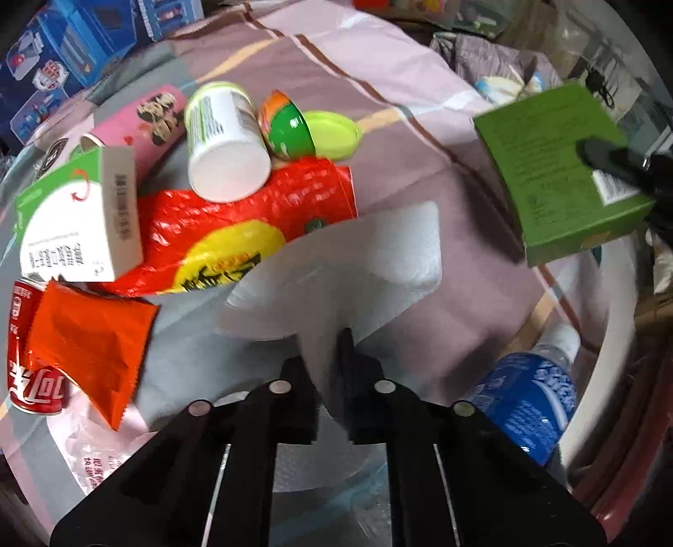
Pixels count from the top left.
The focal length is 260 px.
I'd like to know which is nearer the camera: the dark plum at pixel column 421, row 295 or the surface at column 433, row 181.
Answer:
not in the image
